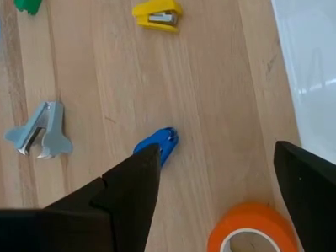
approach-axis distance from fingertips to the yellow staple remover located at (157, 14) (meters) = 0.137
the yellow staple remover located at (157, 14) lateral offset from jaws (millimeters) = left 37
